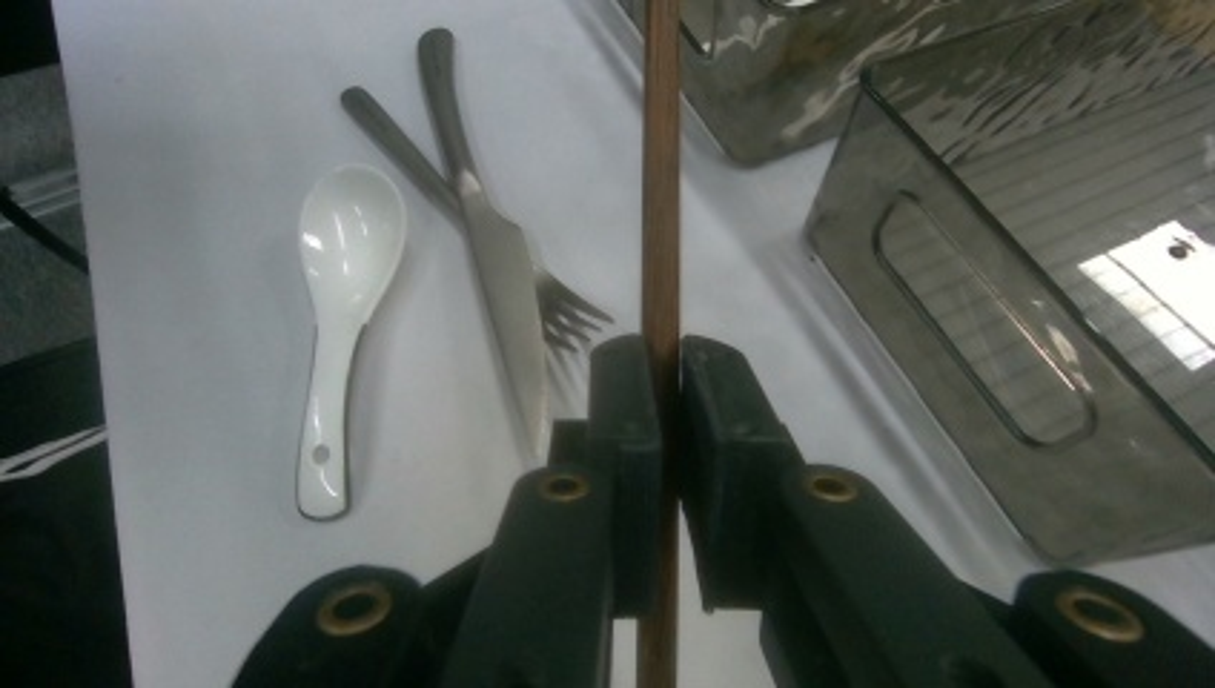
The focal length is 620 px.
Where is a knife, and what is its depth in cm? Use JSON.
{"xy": [494, 236], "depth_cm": 24.5}
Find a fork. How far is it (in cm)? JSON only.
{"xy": [571, 316], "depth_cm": 23.8}
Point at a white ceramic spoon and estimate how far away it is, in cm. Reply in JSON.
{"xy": [351, 219], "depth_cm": 24.2}
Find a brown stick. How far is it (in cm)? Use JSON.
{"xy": [660, 313], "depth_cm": 9.3}
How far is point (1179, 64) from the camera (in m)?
0.279
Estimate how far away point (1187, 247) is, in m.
0.245
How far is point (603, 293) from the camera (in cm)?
24.3
